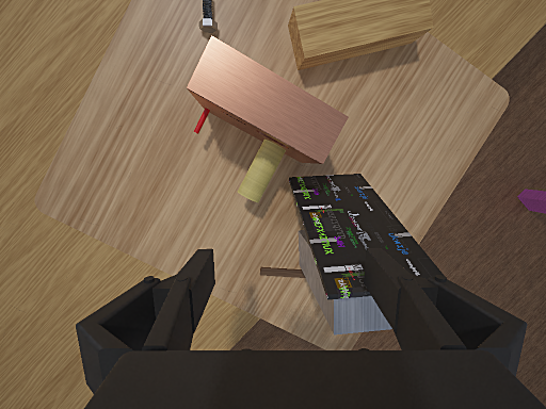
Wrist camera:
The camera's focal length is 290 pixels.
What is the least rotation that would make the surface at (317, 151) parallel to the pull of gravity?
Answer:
89°
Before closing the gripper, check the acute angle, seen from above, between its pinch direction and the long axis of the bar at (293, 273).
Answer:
6°
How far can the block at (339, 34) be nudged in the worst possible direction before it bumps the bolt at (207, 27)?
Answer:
7 centimeters
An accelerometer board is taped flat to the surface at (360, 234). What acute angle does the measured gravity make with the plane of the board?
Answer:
23°
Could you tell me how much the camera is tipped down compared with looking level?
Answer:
80°
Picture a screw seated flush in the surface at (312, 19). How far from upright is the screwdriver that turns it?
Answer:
0°
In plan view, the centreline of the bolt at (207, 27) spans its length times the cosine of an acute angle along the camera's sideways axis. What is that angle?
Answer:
90°
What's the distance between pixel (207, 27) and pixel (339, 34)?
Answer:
13 centimeters
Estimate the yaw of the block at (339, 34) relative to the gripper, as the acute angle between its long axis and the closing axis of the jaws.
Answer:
14°
